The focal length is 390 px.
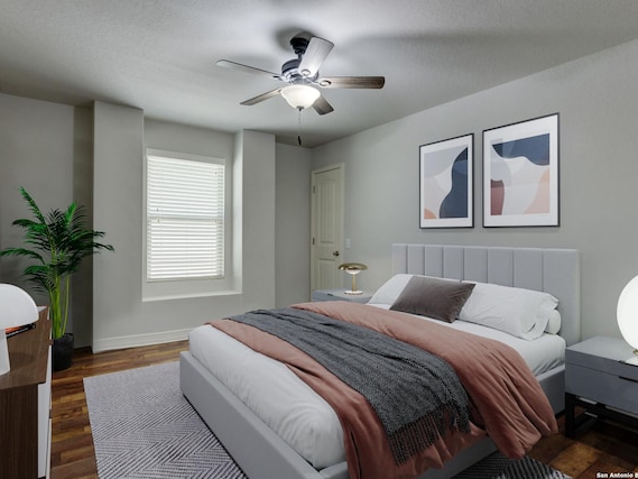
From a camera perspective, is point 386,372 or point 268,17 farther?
point 268,17

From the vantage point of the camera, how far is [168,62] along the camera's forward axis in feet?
10.0

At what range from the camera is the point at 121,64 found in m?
3.11

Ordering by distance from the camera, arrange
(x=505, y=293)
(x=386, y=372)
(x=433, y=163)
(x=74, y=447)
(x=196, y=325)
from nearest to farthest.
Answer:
(x=386, y=372), (x=74, y=447), (x=505, y=293), (x=433, y=163), (x=196, y=325)

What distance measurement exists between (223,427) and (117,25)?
2.56 meters

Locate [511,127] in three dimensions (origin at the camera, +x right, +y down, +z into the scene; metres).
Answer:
(1.65, -0.96, 3.24)

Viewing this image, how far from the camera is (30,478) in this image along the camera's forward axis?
1.28 metres

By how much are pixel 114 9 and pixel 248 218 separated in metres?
2.88

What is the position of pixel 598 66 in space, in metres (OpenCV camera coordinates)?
(2.01, -1.24, 2.70)

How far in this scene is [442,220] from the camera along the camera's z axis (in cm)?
384

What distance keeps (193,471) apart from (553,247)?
291cm

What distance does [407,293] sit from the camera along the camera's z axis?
332cm

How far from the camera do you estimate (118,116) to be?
4139 mm

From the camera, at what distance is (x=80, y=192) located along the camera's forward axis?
14.1 ft

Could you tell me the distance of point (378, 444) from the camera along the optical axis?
1498mm

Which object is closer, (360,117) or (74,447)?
(74,447)

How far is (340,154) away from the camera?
17.2 ft

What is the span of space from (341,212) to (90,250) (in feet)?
9.55

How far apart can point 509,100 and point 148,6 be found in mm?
2826

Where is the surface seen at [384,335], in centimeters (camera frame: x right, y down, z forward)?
(40, 59, 235)

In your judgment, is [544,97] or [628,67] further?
[544,97]

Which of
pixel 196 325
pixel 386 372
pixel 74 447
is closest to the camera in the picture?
pixel 386 372

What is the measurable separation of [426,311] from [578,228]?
129 cm
